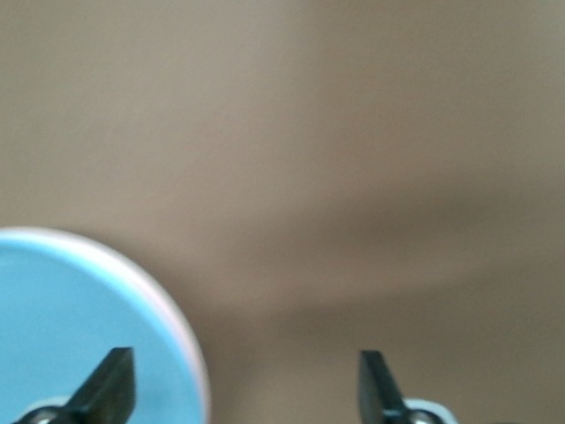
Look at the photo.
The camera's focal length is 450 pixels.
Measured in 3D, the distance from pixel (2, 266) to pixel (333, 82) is 21.4 centimeters.
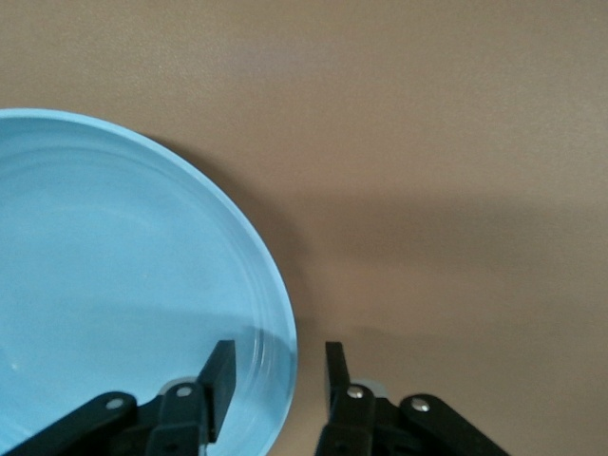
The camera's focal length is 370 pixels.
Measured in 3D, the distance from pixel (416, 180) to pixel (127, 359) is 16.5 centimeters.
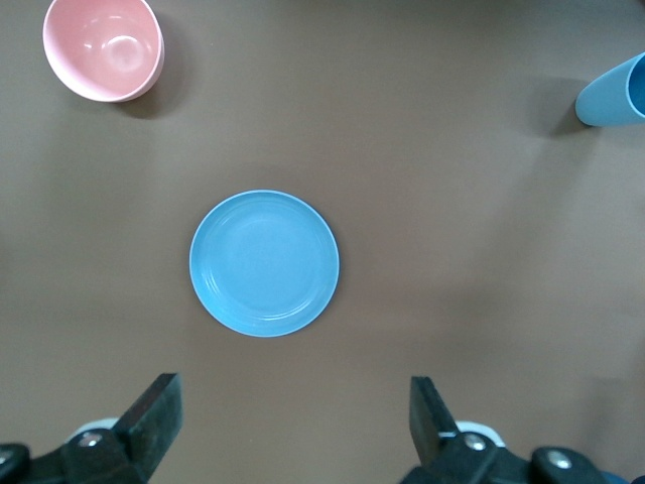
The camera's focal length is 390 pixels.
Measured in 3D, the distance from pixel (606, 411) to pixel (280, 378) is 48.9 centimeters.
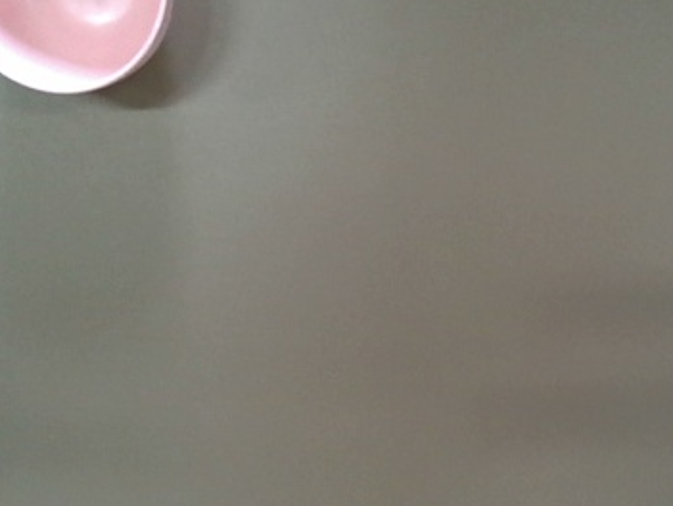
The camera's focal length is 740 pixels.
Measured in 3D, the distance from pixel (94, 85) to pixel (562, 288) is 33.4 centimeters.
